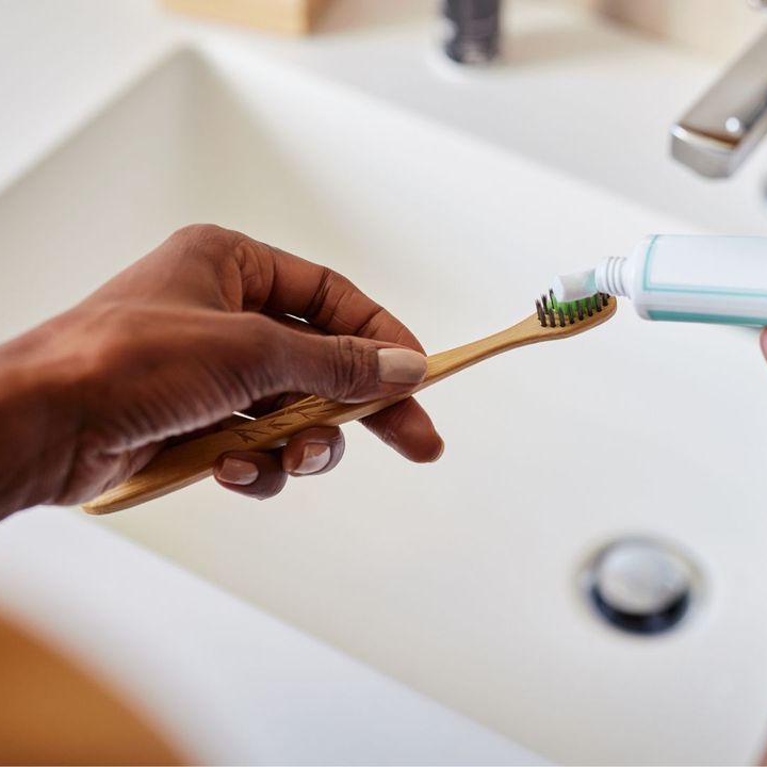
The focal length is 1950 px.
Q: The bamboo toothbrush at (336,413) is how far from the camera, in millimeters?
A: It's roughly 679 mm from the lens.
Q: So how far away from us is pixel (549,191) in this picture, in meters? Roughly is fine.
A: Its depth is about 0.89 m.
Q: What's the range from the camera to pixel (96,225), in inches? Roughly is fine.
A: 36 in or so.
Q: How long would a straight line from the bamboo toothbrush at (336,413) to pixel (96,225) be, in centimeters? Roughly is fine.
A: The distance is about 28 cm.
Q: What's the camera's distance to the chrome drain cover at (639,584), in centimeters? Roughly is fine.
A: Around 83 cm.
